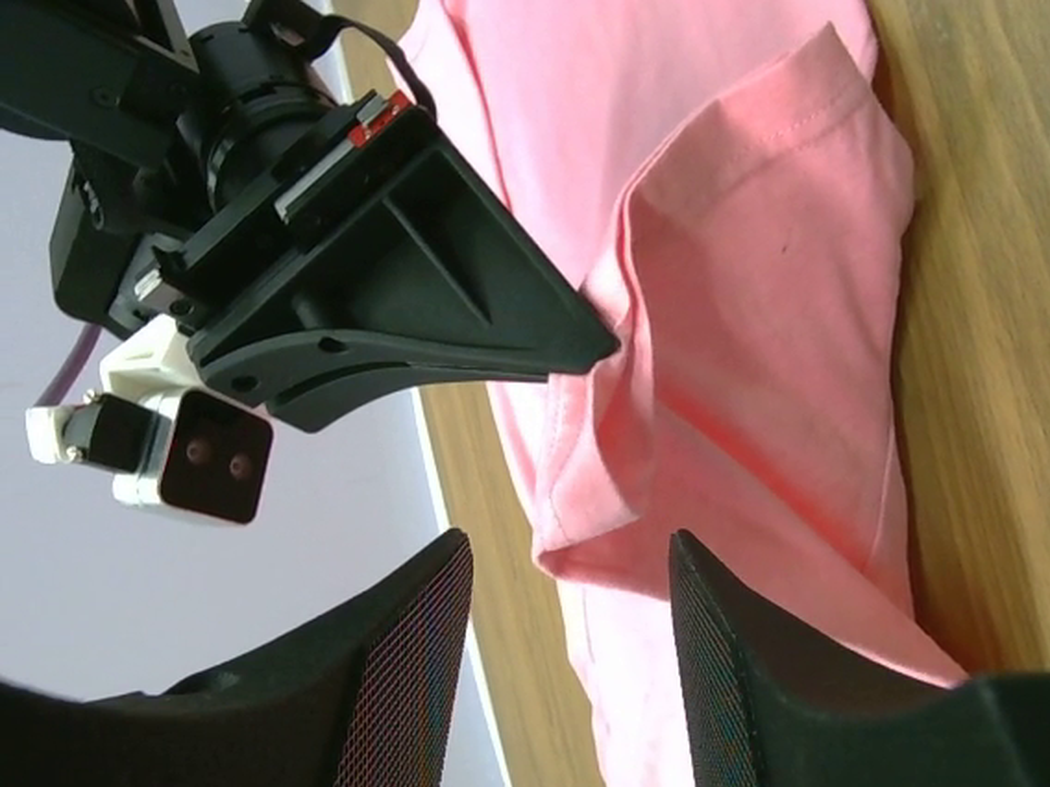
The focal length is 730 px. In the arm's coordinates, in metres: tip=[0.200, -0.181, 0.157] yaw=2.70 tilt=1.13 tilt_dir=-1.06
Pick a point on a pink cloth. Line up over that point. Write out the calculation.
Pink cloth: pixel (705, 161)
Spot straight below the gripper: (982, 424)
Error right in the image ~ -0.044 m
Error up in the image ~ 0.074 m
Image right, in the arm's axes = (cos(yaw), sin(yaw)) = (cos(2.70), sin(2.70)) = (-0.904, 0.427)
Image up, in the arm's axes = (-sin(yaw), cos(yaw)) = (-0.427, -0.904)
Move = error right * image right + error up * image up = -0.044 * (-0.904, 0.427) + 0.074 * (-0.427, -0.904) = (0.008, -0.086) m
Target = tip + move = (0.200, -0.181) + (0.008, -0.086) = (0.208, -0.267) m
Length of the move = sqrt(0.008**2 + (-0.086)**2) = 0.086 m
Lined up before the move (within 0.02 m)? 0.086 >= 0.02, so no
